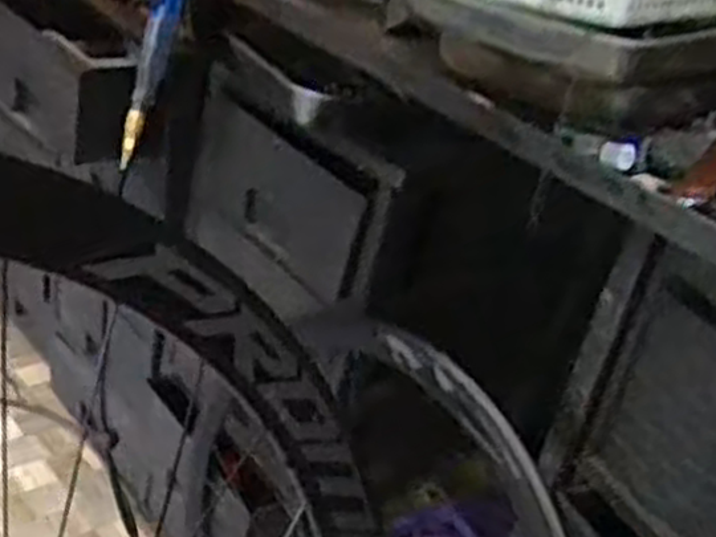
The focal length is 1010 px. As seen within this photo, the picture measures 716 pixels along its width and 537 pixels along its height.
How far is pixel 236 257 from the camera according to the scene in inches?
51.04

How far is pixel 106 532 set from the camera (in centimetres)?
159.7

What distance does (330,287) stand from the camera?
3.896 feet

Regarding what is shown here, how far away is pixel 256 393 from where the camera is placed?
18.36 inches

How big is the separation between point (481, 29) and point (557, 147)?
5.88 inches

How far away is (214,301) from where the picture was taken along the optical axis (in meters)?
0.44

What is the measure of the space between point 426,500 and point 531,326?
1.282ft

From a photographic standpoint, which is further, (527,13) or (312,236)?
(312,236)

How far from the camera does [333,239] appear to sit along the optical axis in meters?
1.16

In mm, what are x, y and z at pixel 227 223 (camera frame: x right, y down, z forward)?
(-169, -56, 1304)

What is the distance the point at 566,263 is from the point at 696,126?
164mm

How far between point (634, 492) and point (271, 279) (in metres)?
0.54

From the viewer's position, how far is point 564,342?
957 mm

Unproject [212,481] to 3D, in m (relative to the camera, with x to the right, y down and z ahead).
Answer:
(-0.194, 0.286, 1.325)

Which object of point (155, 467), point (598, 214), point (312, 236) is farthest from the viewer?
point (155, 467)

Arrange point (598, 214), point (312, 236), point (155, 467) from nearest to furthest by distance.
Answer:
point (598, 214) → point (312, 236) → point (155, 467)

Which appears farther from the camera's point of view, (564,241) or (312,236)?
(312,236)

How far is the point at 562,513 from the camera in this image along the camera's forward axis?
0.90m

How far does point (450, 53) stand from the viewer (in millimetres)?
1003

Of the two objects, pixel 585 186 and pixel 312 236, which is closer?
pixel 585 186

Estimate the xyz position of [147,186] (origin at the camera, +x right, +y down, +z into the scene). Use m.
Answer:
(-0.282, -0.108, 1.351)

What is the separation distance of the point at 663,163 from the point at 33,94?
875 millimetres

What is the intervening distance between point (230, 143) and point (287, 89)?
17.5 centimetres
